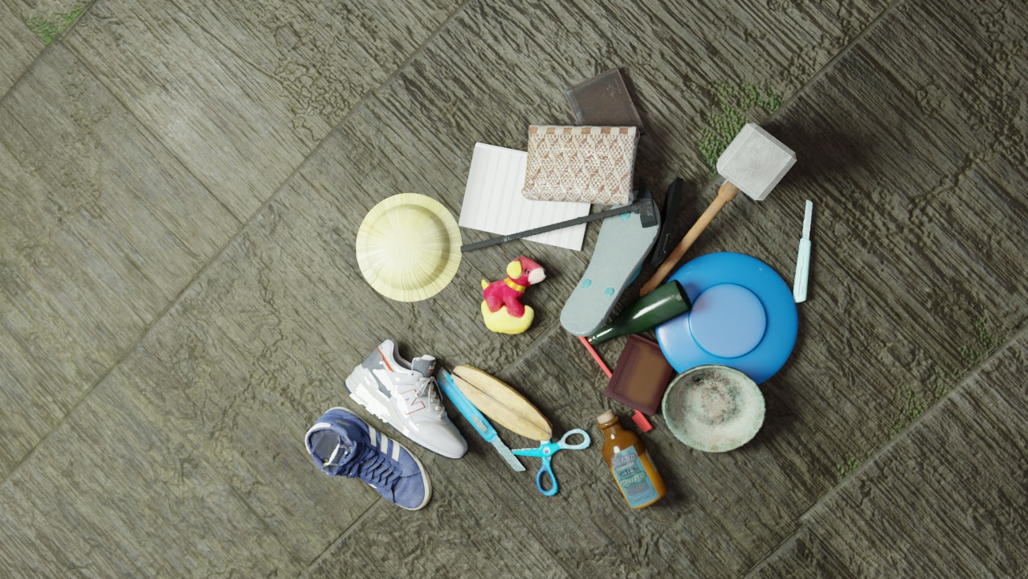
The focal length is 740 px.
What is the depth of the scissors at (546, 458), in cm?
122.8
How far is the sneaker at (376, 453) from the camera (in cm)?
120.8
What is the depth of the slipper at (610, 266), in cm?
116.8
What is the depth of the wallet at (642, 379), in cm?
120.1
